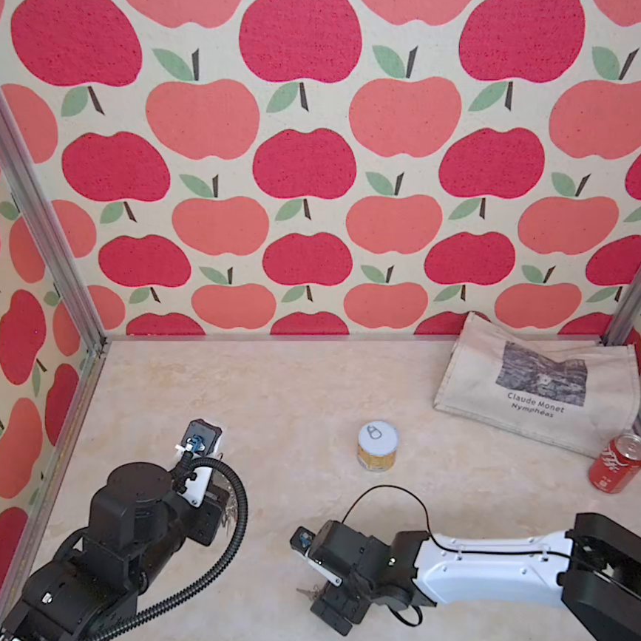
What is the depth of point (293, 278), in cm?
116.6
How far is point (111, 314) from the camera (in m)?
1.240
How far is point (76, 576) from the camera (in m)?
0.475
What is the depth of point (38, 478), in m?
1.050
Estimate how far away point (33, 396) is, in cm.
103.2
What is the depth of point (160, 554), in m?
0.533
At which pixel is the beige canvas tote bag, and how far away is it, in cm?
(484, 375), 106.0 cm
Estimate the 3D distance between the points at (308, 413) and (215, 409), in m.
0.191
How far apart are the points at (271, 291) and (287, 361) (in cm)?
15.9
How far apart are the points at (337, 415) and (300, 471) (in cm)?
15.0
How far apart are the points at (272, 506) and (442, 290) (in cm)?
59.5
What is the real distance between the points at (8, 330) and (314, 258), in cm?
58.5
